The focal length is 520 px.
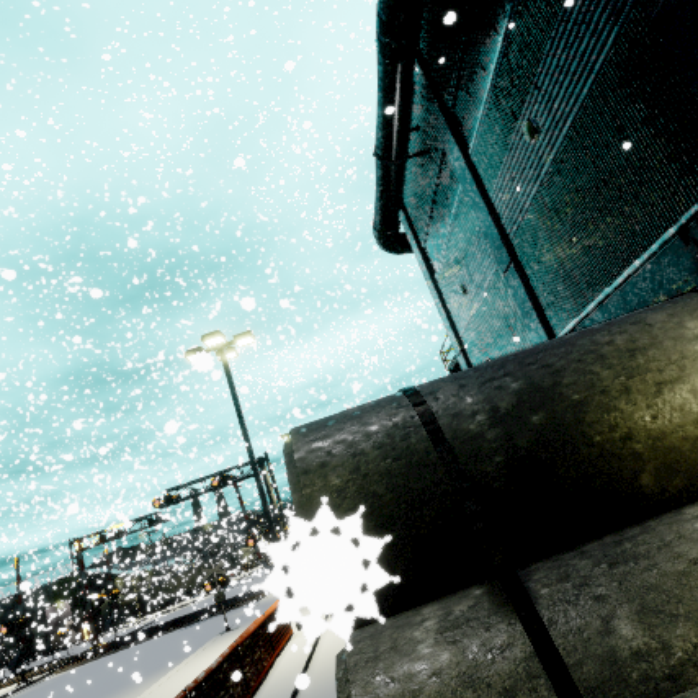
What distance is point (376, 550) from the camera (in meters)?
0.64

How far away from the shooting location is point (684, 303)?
4.94 metres

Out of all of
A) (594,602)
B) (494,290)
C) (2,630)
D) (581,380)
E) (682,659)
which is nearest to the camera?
(682,659)

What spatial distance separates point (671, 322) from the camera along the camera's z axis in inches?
185

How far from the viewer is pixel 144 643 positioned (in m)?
33.8

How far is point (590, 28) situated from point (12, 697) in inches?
1593

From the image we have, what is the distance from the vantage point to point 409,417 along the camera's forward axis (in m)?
4.49

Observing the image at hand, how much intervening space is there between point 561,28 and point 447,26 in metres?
5.36

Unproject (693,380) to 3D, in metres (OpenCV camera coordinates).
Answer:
(2.89, 0.26, 4.27)

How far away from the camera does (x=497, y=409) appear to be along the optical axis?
14.3 ft

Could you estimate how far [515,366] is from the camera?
15.5 feet

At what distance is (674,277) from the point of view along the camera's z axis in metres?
8.38

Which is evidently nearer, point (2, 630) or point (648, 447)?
point (648, 447)

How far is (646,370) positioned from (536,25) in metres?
8.47

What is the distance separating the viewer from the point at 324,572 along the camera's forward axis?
2.05 feet

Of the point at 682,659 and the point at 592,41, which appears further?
the point at 592,41

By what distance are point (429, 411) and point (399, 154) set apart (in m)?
15.1

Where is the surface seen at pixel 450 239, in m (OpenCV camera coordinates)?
(3.70, -3.95, 18.91)

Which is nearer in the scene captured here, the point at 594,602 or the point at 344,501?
the point at 594,602

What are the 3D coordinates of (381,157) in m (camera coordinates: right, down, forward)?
(1.16, -6.52, 18.02)

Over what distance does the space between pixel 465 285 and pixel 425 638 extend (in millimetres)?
15987

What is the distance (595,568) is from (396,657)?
1.46 meters

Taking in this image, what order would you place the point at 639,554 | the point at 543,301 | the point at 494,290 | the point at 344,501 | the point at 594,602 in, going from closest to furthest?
1. the point at 594,602
2. the point at 639,554
3. the point at 344,501
4. the point at 543,301
5. the point at 494,290
